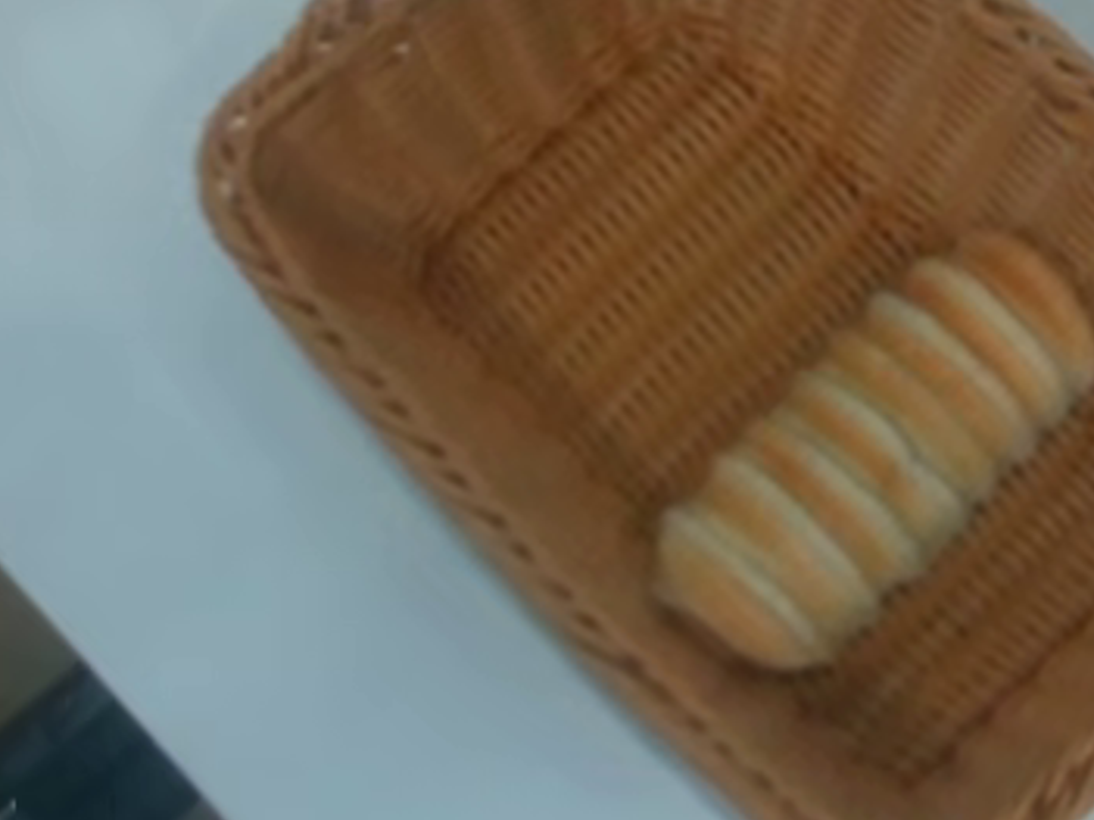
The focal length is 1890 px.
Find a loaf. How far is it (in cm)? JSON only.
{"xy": [880, 494], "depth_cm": 51.7}
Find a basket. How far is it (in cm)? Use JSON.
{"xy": [500, 42], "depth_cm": 56.6}
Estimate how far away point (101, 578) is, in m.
0.588
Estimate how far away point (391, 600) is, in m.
0.577
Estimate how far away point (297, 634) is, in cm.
57.8
